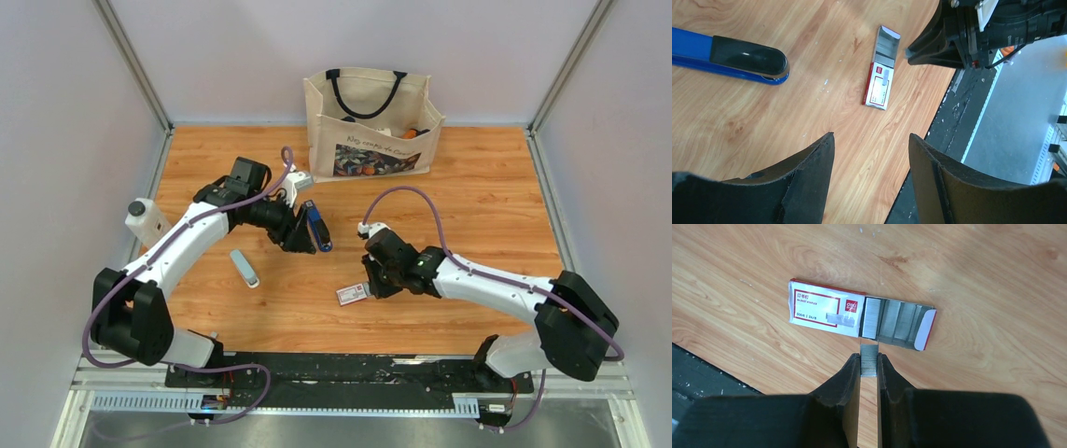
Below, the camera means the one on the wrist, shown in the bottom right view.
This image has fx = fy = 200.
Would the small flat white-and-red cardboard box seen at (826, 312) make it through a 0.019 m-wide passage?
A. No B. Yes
A. No

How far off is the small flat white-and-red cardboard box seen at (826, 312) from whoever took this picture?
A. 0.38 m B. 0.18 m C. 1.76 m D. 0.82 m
B. 0.18 m

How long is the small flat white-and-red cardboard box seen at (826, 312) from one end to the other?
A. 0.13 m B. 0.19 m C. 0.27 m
A. 0.13 m

